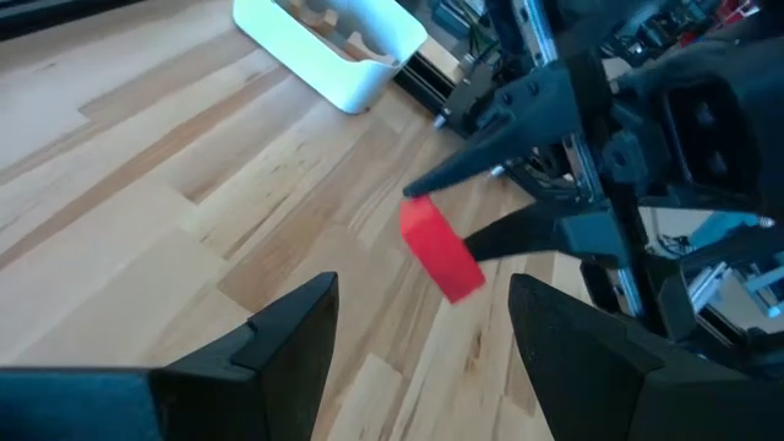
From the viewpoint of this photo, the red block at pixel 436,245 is 0.147m away.
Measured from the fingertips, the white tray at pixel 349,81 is 0.364m away.
